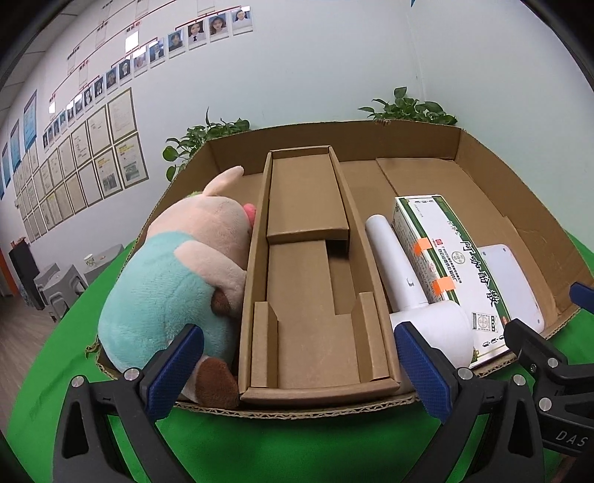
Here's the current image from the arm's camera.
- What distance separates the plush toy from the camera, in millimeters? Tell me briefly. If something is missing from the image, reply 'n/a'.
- About 106 millimetres from the camera.
